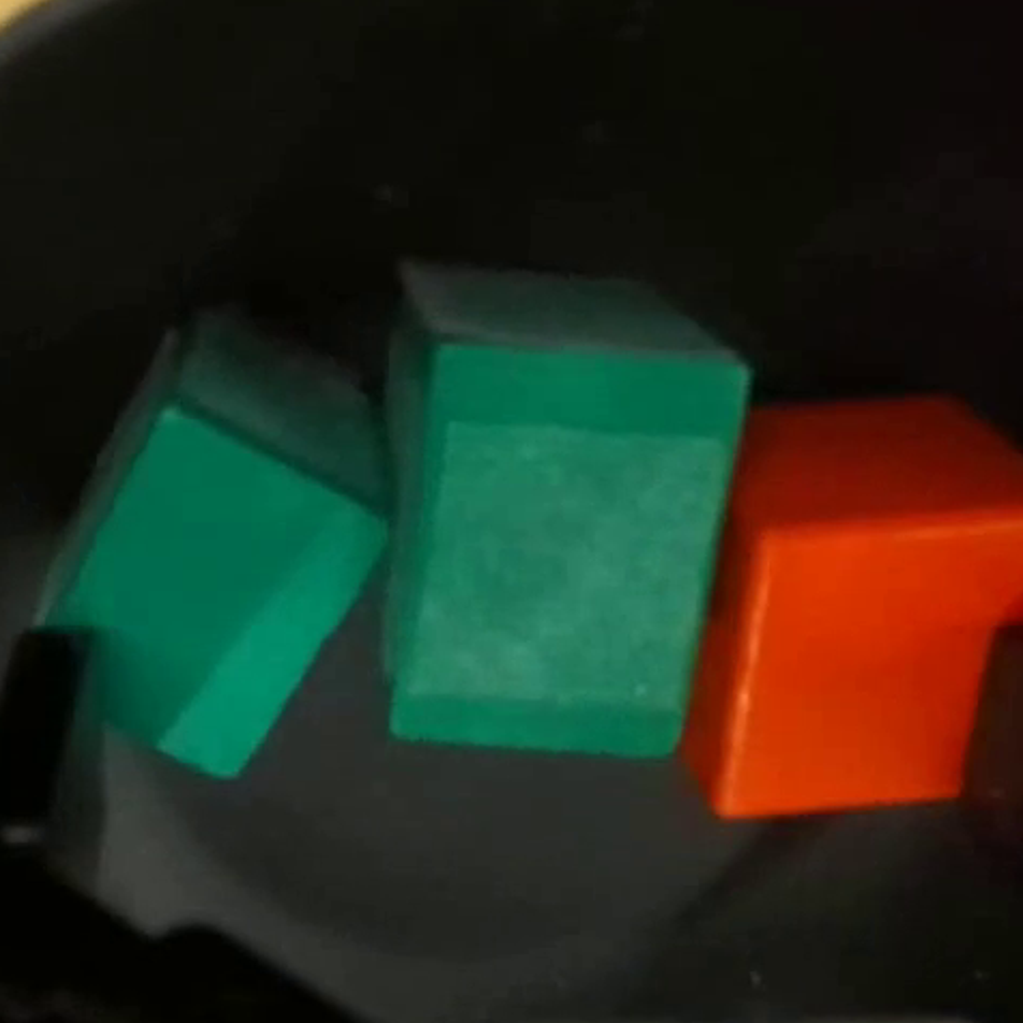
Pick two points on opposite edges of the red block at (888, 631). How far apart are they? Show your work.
Physical size: about 4.4 cm
Edges: (854, 806), (935, 397)
Apparent size = sqrt((935 - 854)^2 + (806 - 397)^2) = 417 px
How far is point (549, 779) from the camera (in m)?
0.198
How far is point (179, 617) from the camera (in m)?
0.148
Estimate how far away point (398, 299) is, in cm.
16.3
